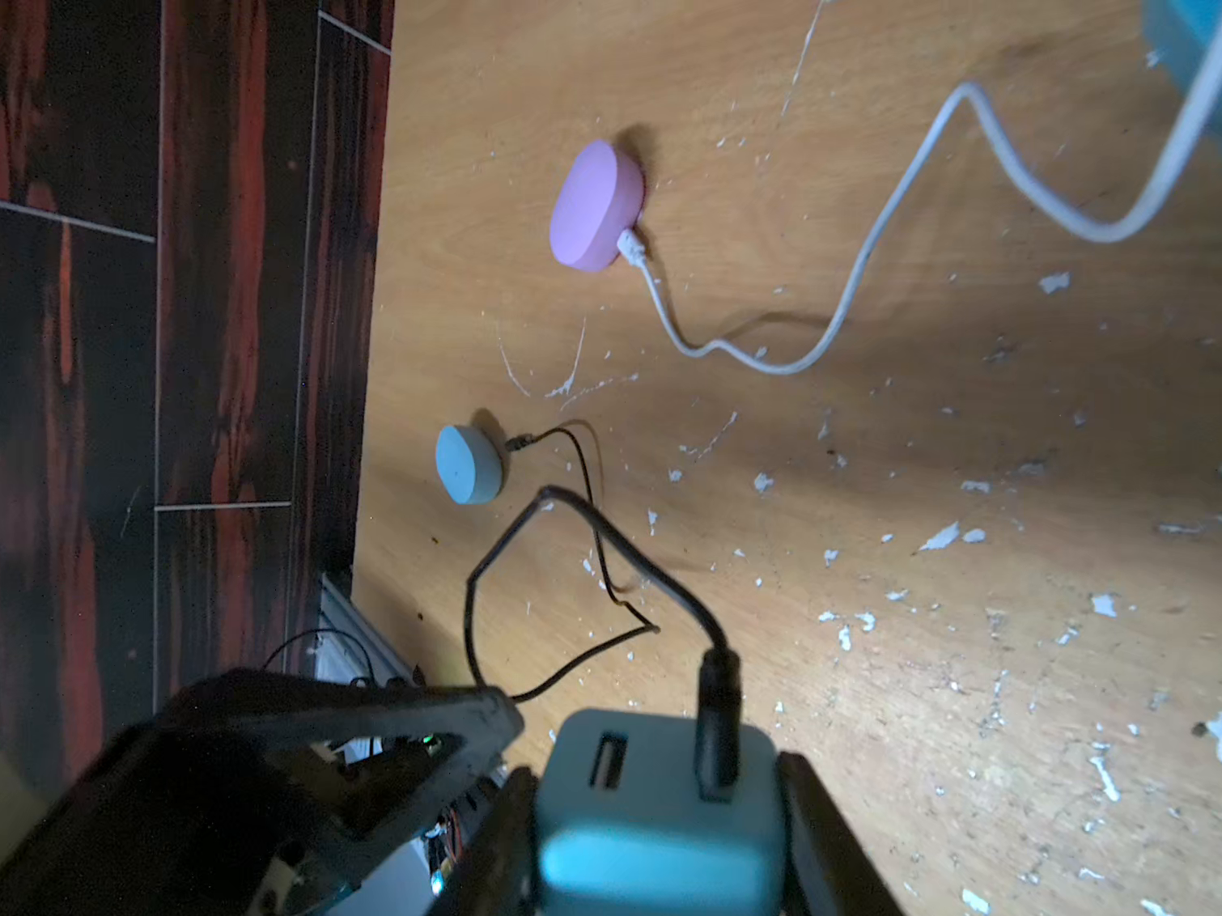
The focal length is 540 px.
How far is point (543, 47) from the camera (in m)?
0.34
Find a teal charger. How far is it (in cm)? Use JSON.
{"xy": [658, 867], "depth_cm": 7.1}
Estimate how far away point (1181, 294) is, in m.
0.15
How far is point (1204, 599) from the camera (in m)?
0.14
